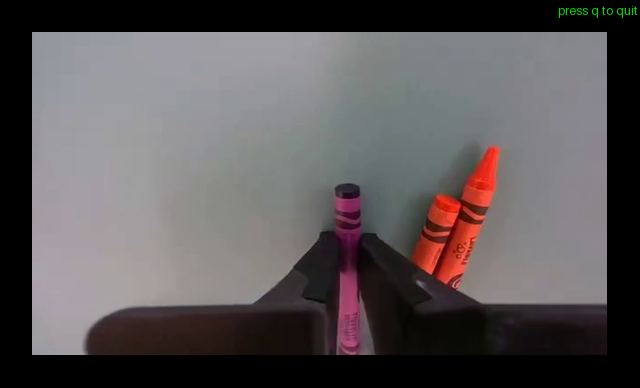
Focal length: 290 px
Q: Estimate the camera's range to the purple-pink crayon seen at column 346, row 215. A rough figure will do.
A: Close to 4 inches.
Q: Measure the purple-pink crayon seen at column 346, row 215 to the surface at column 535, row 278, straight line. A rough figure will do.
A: Roughly 3 inches.
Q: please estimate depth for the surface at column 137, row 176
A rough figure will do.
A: Roughly 4 inches from the viewpoint.
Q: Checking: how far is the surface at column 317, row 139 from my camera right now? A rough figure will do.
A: Around 4 inches.
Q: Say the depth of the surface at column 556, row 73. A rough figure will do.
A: Estimated at 3 inches.
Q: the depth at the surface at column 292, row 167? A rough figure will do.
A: 4 inches.
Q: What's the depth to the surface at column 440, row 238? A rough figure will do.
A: I'd say 4 inches.
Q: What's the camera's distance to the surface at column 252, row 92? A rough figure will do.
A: Around 3 inches.
